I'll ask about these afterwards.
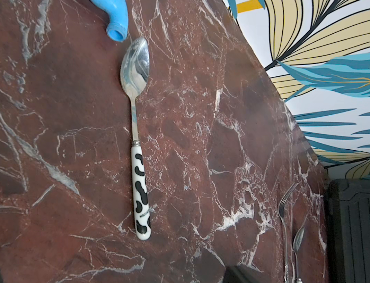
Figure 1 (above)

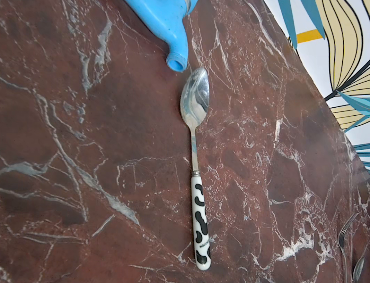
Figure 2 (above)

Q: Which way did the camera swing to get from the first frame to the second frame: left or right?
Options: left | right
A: left
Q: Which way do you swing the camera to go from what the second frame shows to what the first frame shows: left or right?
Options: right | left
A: right
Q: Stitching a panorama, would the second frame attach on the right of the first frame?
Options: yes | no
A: no
